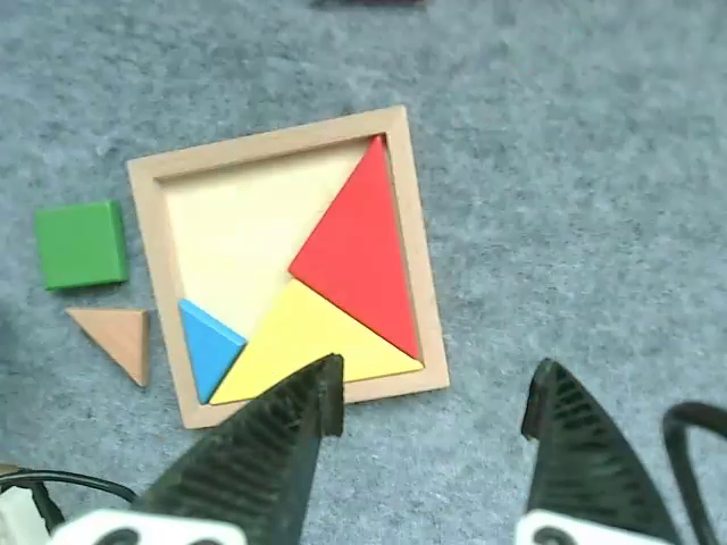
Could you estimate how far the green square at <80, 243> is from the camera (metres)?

Roughly 0.225m.

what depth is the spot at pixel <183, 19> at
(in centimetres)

Roughly 22.1cm.

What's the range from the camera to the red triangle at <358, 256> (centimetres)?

Roughly 21.8cm.

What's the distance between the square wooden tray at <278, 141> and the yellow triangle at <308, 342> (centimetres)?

Roughly 8.7cm.

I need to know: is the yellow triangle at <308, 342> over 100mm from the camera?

Yes.

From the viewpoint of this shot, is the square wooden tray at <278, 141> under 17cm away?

No.

